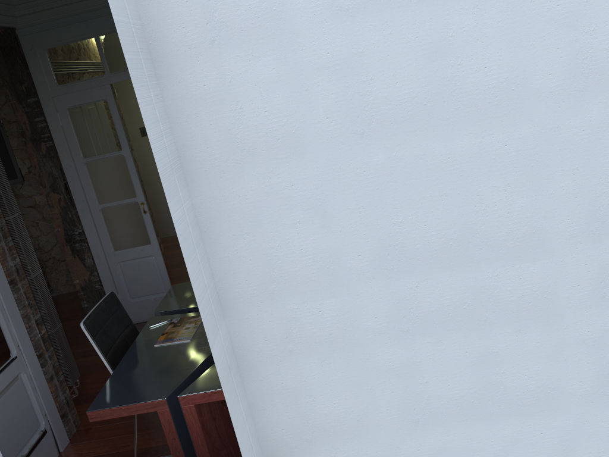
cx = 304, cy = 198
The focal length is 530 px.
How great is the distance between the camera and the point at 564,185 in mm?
1586

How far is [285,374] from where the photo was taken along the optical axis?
5.88 ft

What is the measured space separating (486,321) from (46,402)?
9.27 ft

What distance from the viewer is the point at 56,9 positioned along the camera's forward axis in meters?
4.23

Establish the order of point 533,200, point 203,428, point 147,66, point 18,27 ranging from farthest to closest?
1. point 18,27
2. point 203,428
3. point 533,200
4. point 147,66

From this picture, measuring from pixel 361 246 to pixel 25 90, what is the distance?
13.0 feet

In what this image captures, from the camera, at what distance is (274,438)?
1.86 meters

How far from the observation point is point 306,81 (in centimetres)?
154

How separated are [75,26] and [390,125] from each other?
367 centimetres

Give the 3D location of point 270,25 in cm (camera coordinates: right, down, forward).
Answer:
(-10, -49, 150)

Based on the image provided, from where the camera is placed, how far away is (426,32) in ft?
4.88

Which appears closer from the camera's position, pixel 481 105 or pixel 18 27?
pixel 481 105

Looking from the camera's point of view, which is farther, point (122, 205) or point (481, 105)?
point (122, 205)

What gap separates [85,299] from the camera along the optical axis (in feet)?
16.3

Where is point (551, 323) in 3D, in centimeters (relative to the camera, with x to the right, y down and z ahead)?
(80, 40, 170)

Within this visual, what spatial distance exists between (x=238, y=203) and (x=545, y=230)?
952mm

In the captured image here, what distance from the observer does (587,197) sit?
1.59 m

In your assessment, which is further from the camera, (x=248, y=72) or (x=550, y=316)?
(x=550, y=316)

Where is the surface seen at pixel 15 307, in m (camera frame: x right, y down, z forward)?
(-1.74, 0.65, 3.16)

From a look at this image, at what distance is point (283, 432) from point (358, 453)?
276mm

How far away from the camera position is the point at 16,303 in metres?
3.21

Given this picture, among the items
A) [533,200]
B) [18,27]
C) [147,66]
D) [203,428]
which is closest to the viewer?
[147,66]

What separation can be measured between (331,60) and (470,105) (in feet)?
1.40
